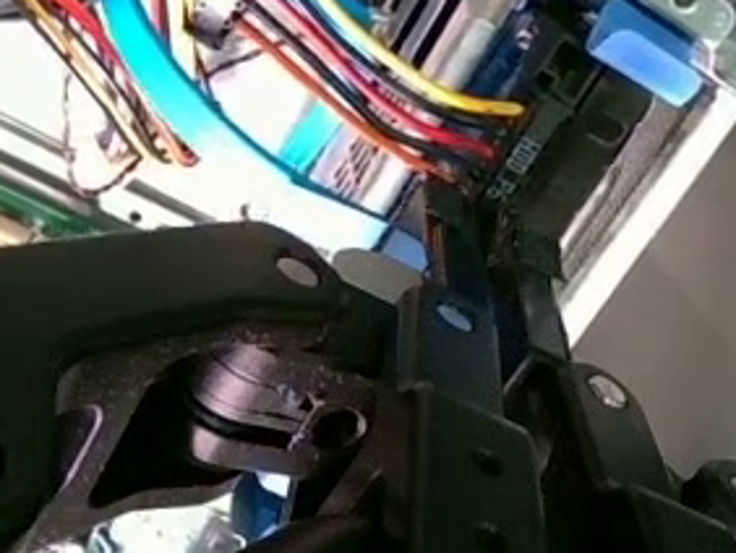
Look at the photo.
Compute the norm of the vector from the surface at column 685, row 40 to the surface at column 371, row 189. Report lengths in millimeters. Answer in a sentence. The vector from the surface at column 685, row 40 to the surface at column 371, row 189 has a length of 55 mm.
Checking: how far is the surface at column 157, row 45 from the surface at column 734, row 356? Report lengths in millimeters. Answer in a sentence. The surface at column 157, row 45 and the surface at column 734, row 356 are 148 mm apart.
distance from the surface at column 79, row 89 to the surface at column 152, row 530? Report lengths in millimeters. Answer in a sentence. The straight-line distance between the surface at column 79, row 89 and the surface at column 152, row 530 is 154 mm.
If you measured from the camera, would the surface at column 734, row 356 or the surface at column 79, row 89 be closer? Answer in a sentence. The nearer to the camera, of the surface at column 734, row 356 and the surface at column 79, row 89, is the surface at column 734, row 356.
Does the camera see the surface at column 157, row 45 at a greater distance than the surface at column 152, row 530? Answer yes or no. No
